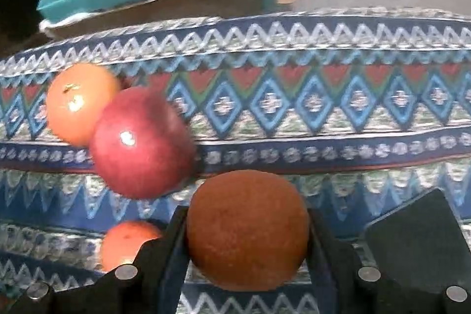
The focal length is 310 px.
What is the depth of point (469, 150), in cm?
19.3
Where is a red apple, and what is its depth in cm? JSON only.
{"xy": [140, 144], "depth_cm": 16.4}
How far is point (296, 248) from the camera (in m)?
0.094
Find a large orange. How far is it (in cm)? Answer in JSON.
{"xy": [77, 96], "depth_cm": 19.1}
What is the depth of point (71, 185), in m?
0.223
